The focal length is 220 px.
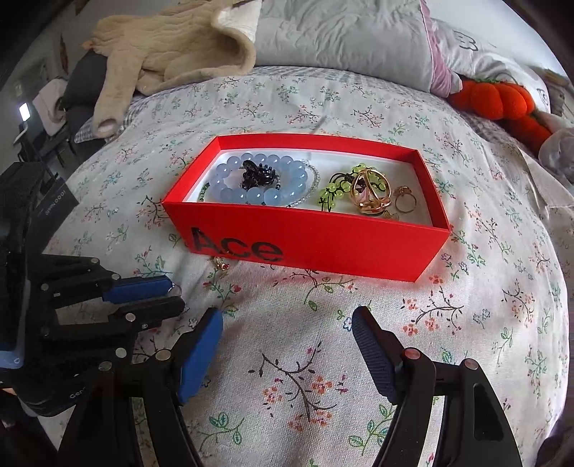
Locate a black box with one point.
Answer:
(54, 205)

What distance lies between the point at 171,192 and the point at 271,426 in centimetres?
15.9

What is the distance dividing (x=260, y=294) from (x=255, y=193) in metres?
0.065

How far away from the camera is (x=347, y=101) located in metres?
0.318

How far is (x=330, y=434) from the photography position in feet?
0.294

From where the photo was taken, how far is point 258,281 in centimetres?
15.0

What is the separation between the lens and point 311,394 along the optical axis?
0.107 meters

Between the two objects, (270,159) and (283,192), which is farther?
(270,159)

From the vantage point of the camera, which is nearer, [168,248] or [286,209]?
[286,209]

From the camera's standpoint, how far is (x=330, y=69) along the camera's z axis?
0.500 meters

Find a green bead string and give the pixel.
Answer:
(332, 191)

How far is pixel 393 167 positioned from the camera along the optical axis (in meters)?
0.154

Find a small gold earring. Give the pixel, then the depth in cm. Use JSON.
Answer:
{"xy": [221, 263], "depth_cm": 16.7}

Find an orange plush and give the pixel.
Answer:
[498, 97]

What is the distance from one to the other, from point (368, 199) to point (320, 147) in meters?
0.069

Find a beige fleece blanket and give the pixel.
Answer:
[172,46]

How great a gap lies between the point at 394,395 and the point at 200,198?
0.167 m

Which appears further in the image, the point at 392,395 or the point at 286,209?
the point at 286,209

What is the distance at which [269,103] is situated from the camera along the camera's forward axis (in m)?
0.351

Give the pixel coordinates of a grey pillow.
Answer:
(340, 36)

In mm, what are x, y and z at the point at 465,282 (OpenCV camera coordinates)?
(143, 24, 136)

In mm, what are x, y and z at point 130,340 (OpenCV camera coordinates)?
(-90, 49, 96)

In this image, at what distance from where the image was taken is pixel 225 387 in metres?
0.109
